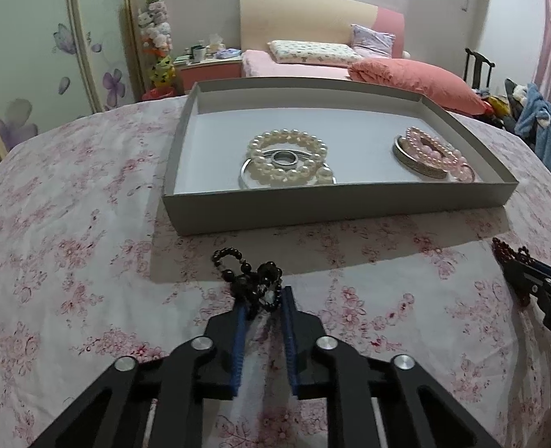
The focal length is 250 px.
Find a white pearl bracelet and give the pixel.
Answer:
[286, 156]

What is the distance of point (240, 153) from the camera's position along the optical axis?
0.214 m

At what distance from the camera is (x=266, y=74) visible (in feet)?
4.276

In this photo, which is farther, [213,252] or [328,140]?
[328,140]

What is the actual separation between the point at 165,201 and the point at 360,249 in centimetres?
11.9

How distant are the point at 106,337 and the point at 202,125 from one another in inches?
8.70

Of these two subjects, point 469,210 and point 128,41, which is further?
point 128,41

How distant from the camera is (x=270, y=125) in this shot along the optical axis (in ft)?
0.825

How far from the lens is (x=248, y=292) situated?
0.115 meters

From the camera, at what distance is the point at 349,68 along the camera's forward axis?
1338 millimetres

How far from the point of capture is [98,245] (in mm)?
144

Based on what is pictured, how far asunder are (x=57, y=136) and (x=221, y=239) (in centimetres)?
35.9

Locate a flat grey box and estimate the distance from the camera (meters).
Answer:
(331,207), 0.152 meters

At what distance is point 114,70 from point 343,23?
1.832 meters

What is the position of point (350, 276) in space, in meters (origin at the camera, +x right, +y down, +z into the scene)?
(0.044, 0.030, 0.140)

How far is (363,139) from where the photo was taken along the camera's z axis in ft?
0.801

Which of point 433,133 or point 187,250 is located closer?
point 187,250

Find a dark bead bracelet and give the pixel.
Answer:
(253,279)

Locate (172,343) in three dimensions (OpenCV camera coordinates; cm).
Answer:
(-5.1, 5.9, 10.9)

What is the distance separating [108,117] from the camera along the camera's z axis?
286 millimetres

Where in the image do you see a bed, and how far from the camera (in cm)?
(292, 70), 137.5 cm
